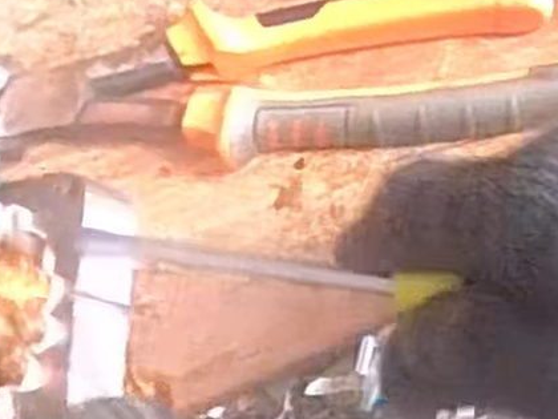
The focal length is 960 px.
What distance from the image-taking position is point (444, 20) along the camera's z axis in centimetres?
32.8

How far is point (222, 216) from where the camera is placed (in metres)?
0.34

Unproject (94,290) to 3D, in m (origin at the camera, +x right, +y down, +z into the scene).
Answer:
(-0.049, 0.023, 0.286)

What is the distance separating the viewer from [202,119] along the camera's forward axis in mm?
332

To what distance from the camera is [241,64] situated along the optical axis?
0.34 metres

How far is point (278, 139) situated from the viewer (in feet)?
1.08

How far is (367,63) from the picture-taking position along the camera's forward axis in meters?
0.35

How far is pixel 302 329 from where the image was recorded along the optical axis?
326 mm

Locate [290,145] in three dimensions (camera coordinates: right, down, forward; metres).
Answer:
(0.005, -0.021, 0.329)

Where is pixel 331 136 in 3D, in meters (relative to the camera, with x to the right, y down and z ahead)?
(0.018, -0.024, 0.324)

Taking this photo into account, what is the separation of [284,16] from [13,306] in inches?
5.32

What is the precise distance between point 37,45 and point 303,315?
14.0 centimetres

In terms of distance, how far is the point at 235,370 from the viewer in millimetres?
327

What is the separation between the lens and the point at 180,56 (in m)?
0.34

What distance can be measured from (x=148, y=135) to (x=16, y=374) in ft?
0.33
